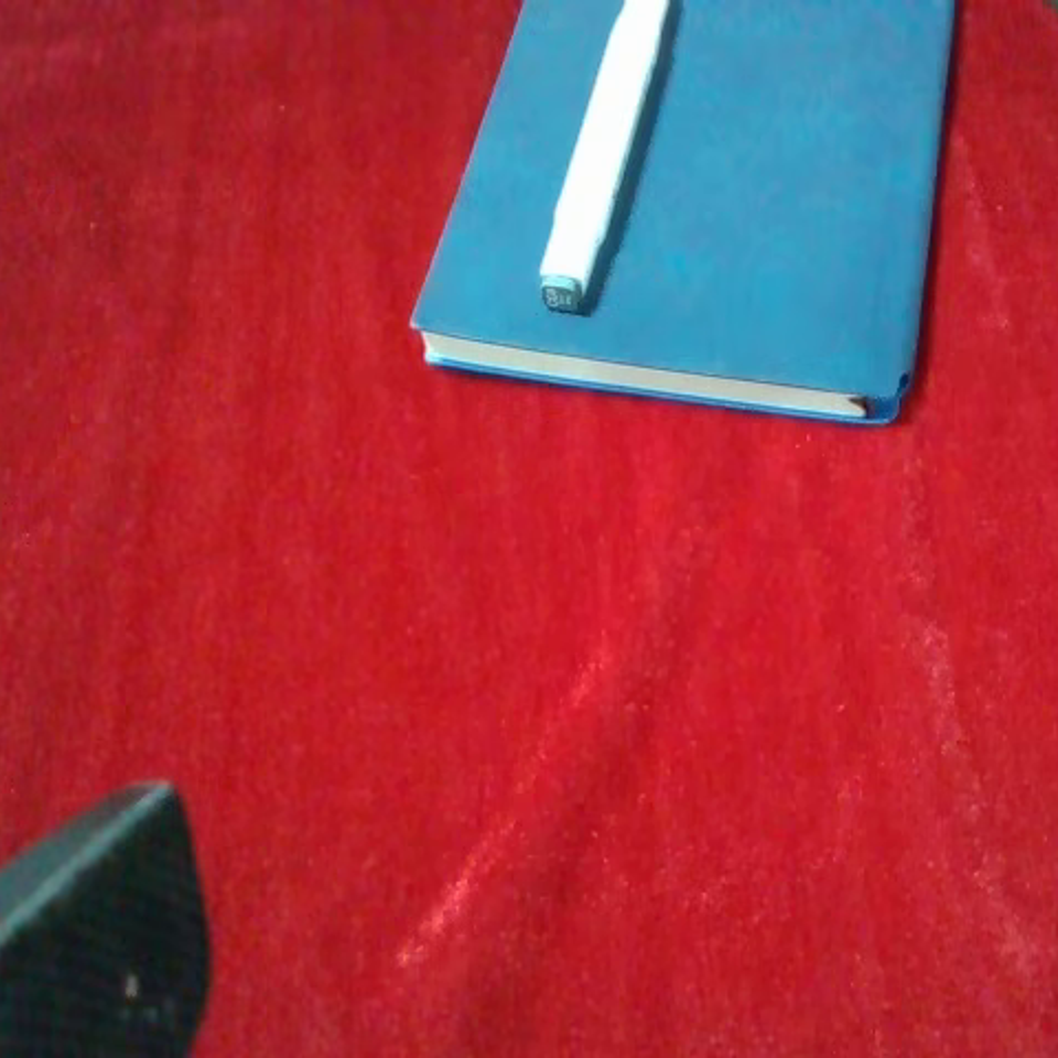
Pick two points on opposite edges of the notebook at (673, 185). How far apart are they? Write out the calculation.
True size ≈ 15.7 cm
Edges: (468, 162), (930, 214)
Size in pixels = √((930 - 468)² + (214 - 162)²) = 465 px
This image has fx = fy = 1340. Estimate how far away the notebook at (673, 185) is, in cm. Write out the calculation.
Distance = focal length · true size / size in pixels = 1340 · 15.7 / 465 = 45.2 cm
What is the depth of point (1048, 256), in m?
0.46
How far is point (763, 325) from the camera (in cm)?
42.4
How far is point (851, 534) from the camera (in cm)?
40.1
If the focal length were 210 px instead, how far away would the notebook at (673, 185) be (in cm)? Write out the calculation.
Distance = focal length · true size / size in pixels = 210 · 15.7 / 465 = 7.1 cm
